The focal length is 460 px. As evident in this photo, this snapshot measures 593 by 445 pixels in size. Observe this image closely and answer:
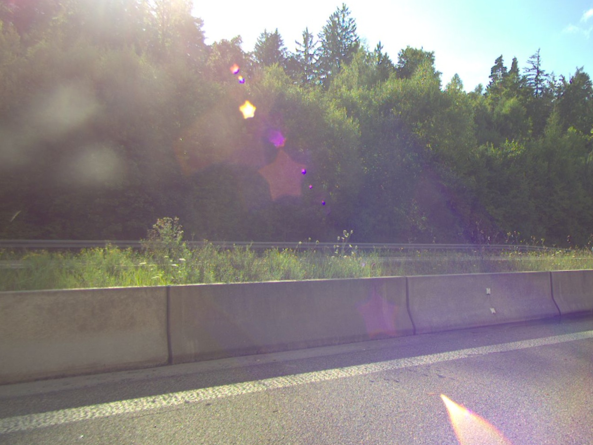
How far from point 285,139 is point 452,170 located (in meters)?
13.6

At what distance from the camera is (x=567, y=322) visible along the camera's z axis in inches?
287

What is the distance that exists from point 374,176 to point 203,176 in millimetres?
11922

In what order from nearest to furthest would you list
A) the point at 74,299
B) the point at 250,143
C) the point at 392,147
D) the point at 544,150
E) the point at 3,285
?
1. the point at 74,299
2. the point at 3,285
3. the point at 250,143
4. the point at 392,147
5. the point at 544,150

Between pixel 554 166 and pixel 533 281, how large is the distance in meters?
39.9

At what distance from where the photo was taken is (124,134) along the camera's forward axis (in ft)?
81.2

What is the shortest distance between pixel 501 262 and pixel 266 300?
18.2 ft

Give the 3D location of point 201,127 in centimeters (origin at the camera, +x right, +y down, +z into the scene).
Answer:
(-596, -581, 3031)

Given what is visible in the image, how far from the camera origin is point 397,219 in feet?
112

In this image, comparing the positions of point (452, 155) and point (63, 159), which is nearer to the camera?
point (63, 159)

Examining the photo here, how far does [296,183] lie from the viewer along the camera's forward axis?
1131 inches

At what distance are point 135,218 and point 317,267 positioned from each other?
65.8ft

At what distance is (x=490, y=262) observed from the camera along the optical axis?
28.7 ft

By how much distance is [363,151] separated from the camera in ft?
109

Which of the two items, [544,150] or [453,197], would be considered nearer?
[453,197]

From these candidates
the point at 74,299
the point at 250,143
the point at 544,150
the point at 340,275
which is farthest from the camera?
the point at 544,150

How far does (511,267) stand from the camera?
8.81 metres

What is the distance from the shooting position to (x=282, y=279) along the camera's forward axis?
20.0 ft

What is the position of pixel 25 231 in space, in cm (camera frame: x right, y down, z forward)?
(-809, 27, 1480)

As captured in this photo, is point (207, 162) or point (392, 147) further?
point (392, 147)

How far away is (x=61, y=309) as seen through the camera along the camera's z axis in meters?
5.09

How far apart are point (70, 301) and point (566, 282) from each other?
334 inches

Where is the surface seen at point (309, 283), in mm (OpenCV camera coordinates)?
(180, 793, 6269)
